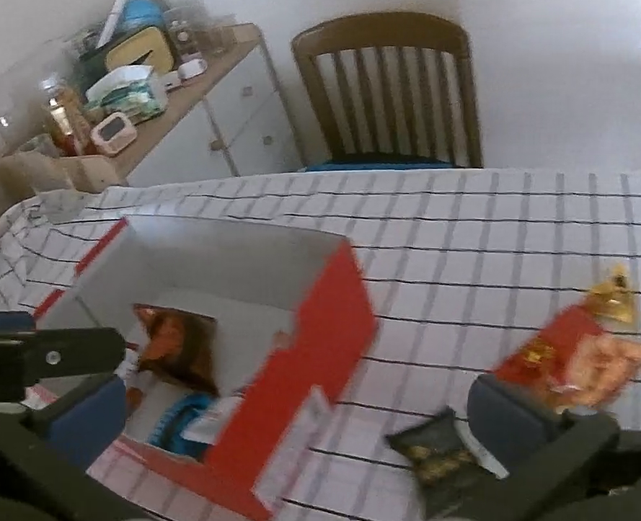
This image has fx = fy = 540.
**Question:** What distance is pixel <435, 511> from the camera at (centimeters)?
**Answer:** Around 31.4 cm.

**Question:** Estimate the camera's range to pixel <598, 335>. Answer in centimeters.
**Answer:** Close to 31.8 cm.

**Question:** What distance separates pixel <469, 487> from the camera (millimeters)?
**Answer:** Estimated at 314 mm.

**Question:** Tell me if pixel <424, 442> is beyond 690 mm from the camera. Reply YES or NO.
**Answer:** NO

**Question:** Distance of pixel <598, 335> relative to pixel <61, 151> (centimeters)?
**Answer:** They're about 88.2 cm apart.

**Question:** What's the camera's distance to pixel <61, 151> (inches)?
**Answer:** That's 34.2 in.

